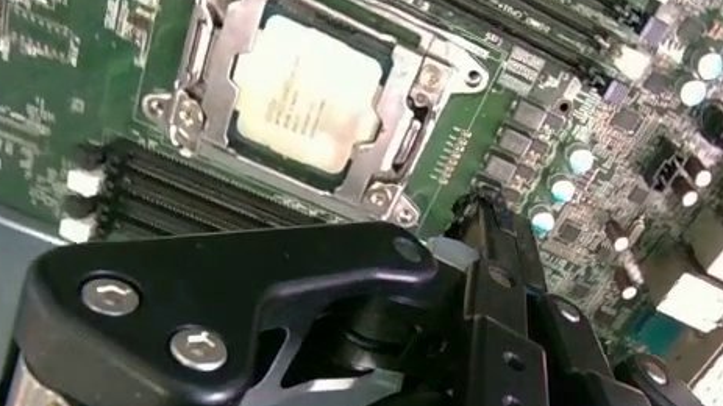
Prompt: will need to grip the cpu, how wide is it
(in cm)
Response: 4.9 cm

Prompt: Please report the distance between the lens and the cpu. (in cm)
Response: 20.3 cm

